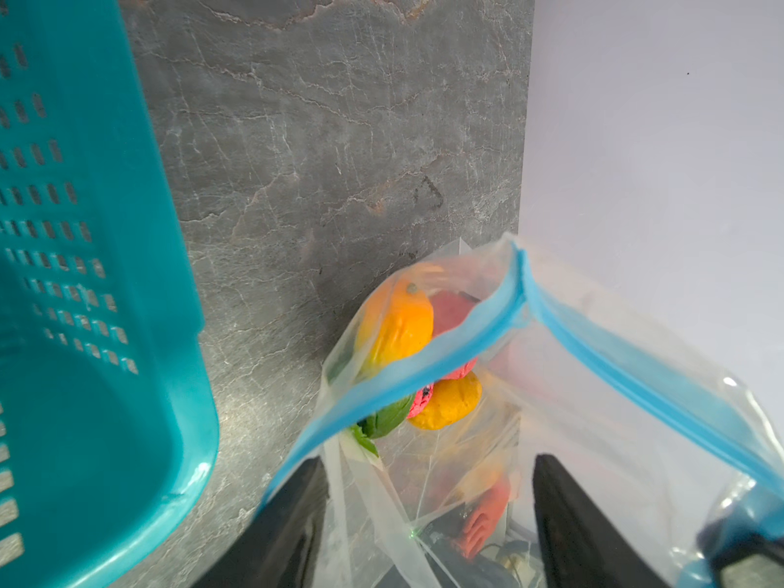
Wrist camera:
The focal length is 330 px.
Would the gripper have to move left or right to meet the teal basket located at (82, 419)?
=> left
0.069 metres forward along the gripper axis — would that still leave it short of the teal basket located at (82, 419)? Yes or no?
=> no
